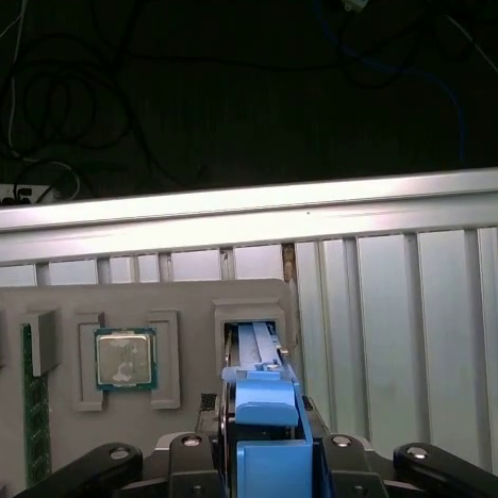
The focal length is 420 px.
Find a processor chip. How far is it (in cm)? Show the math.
Pixel: (126, 351)
Edges: (124, 330), (126, 389)
Size in the image = √((126 - 124)² + (389 - 330)²) = 59 px
Actual size ≈ 3.5 cm
Depth = focal length · actual size / size in the image = 420 · 3.5 / 59 = 24.9 cm
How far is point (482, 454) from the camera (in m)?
0.276
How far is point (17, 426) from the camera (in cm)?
26.3
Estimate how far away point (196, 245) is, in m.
0.272
